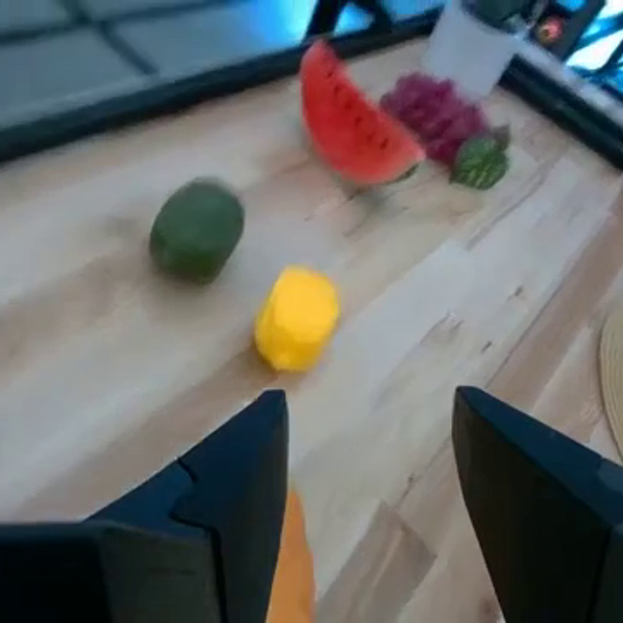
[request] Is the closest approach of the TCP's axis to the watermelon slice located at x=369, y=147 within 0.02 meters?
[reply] no
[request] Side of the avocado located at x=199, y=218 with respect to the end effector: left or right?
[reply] left
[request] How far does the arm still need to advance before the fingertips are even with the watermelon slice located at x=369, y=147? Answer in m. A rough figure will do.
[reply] approximately 0.37 meters
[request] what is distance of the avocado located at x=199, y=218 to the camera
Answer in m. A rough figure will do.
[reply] approximately 0.34 meters
